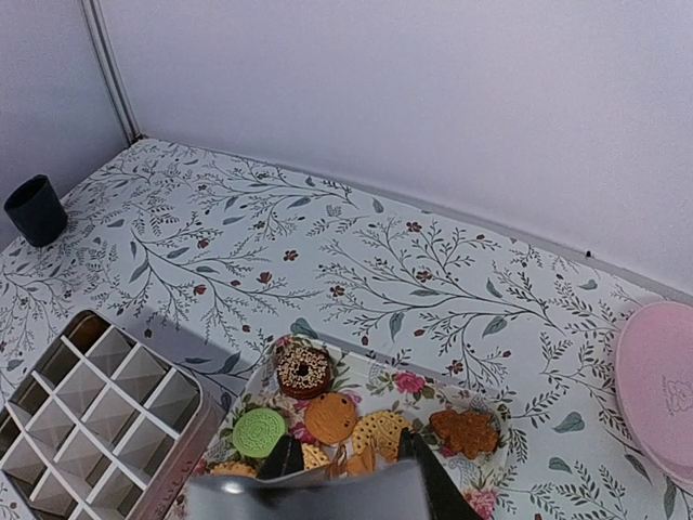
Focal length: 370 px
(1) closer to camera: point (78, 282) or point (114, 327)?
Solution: Pretty sure it's point (114, 327).
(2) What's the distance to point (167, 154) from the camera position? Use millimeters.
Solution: Looks like 602mm.
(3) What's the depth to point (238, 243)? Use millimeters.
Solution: Around 426mm.
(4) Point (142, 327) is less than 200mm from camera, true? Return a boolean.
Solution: false
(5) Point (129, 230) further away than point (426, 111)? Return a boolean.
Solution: true
